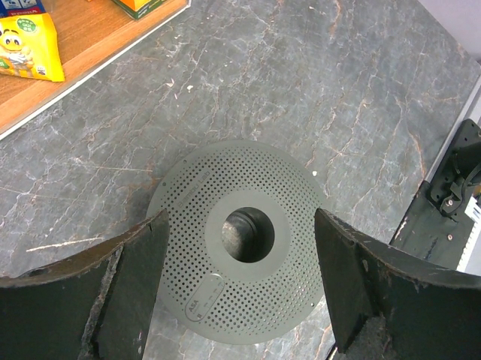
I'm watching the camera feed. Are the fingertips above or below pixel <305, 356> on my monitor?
In the picture, the fingertips are above pixel <305, 356>.

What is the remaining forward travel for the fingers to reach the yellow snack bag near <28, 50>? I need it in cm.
About 21.1 cm.

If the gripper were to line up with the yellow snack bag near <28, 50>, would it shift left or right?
Going by the photo, left.

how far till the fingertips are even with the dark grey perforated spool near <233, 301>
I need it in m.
0.008 m or so.

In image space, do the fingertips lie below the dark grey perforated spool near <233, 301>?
No.

